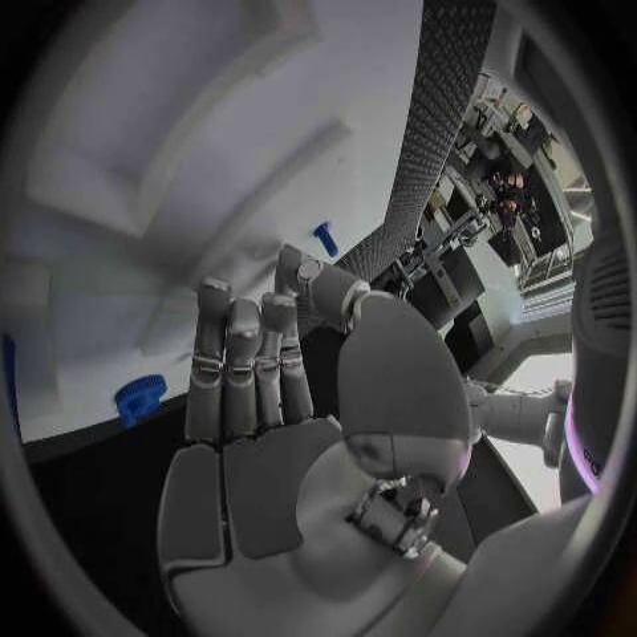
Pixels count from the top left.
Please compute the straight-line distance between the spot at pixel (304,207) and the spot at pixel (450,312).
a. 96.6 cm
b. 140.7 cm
b
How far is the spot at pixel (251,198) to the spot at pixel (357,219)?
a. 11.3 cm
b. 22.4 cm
a
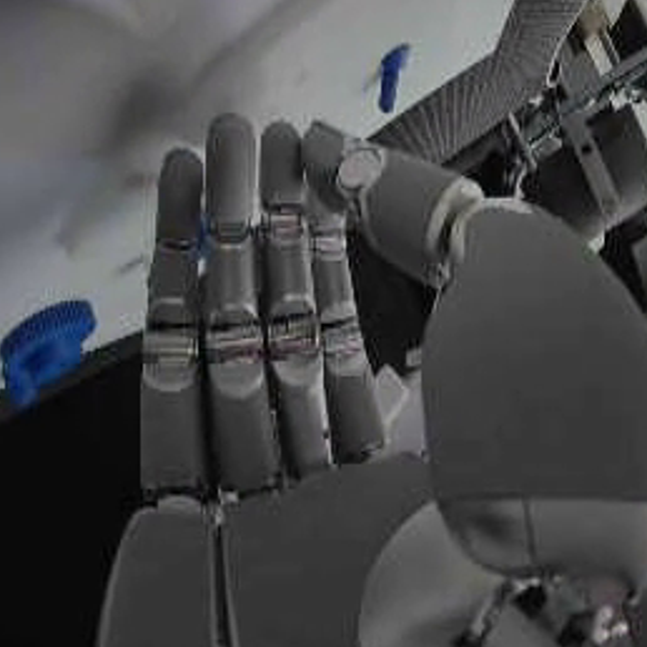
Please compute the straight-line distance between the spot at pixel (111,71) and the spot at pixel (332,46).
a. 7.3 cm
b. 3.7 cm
a
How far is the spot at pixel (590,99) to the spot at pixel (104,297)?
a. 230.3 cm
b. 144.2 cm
b
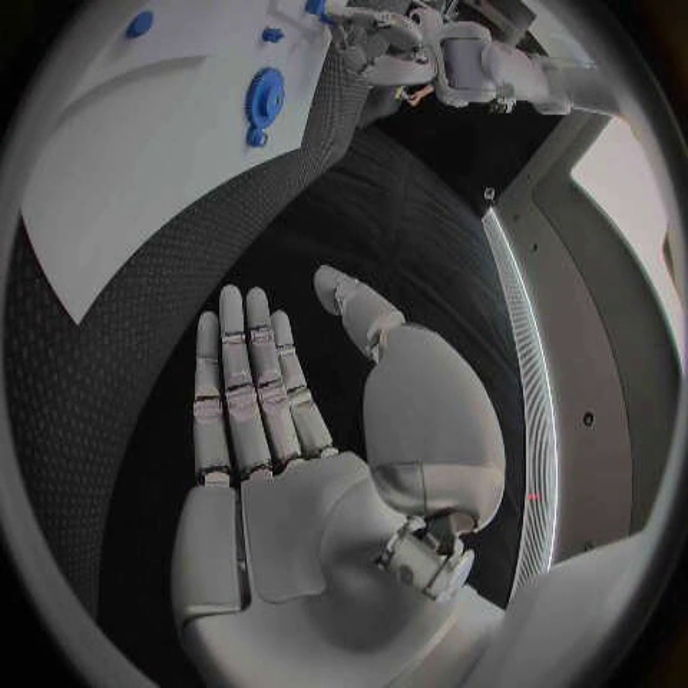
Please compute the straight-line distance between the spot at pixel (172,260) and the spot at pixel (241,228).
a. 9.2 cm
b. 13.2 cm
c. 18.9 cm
b
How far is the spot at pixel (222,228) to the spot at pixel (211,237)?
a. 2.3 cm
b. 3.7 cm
a
